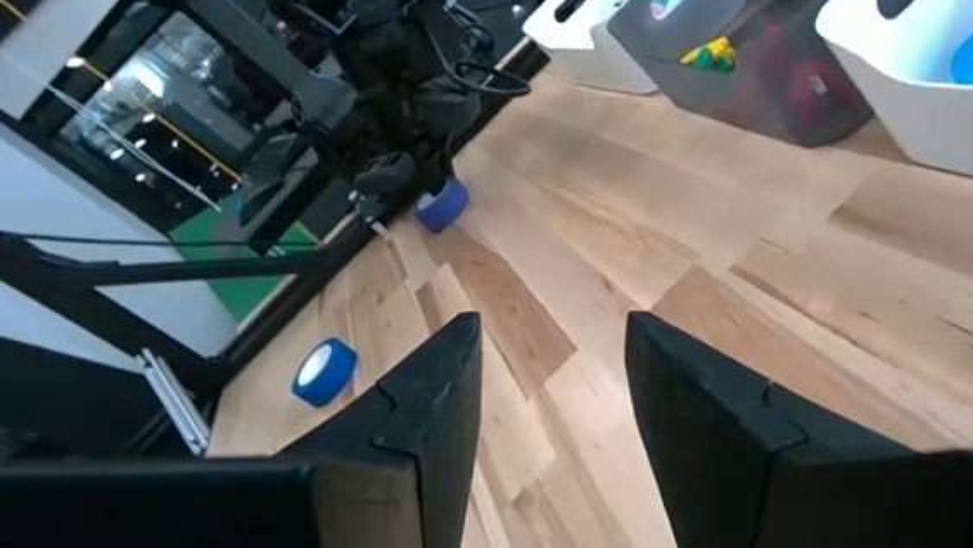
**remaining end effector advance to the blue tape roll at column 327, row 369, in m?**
Approx. 0.333 m.

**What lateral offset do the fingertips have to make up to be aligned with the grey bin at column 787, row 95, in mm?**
Right: 136 mm.

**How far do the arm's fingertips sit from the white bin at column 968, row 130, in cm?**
Approx. 20.4 cm.

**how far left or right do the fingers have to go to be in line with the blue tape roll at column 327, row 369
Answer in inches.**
Left: 6.8 in.

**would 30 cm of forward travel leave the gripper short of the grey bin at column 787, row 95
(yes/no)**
No.

